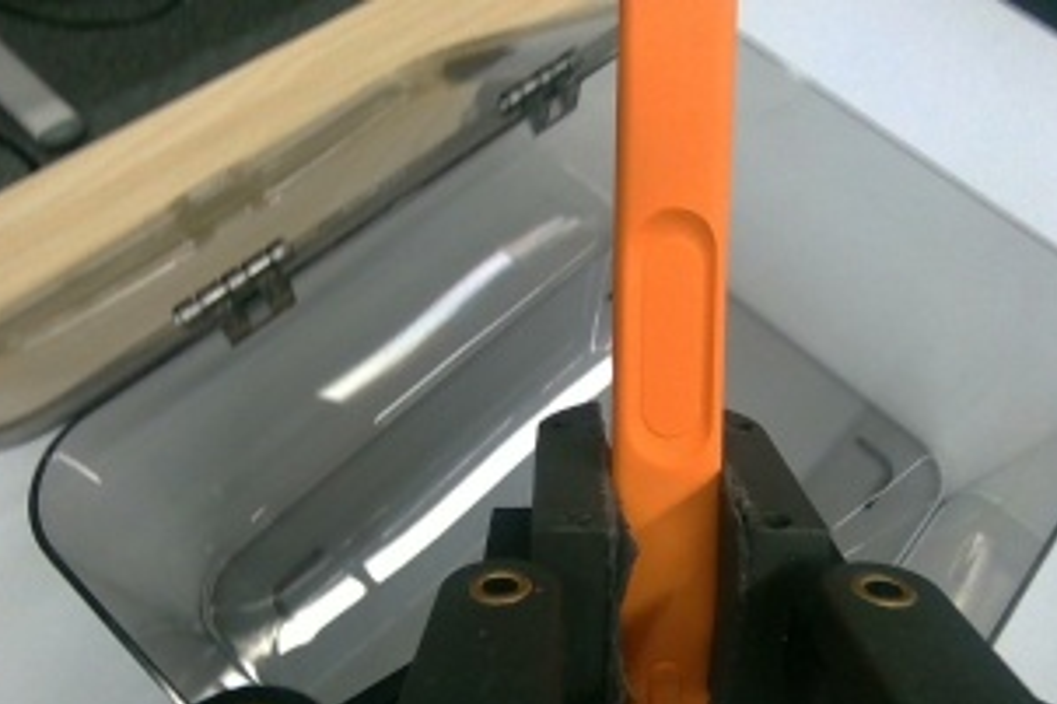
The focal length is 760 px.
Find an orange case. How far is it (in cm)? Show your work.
Location: (677, 36)
Edges: (616, 418), (720, 421)
Span in the image = sqrt((720 - 616)**2 + (421 - 418)**2) = 104 px
Physical span ~ 1.2 cm
Depth = focal length * physical span / span in the image = 760 * 1.2 / 104 = 8.8 cm
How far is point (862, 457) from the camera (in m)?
0.29
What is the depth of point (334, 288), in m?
0.29
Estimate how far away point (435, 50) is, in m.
0.38
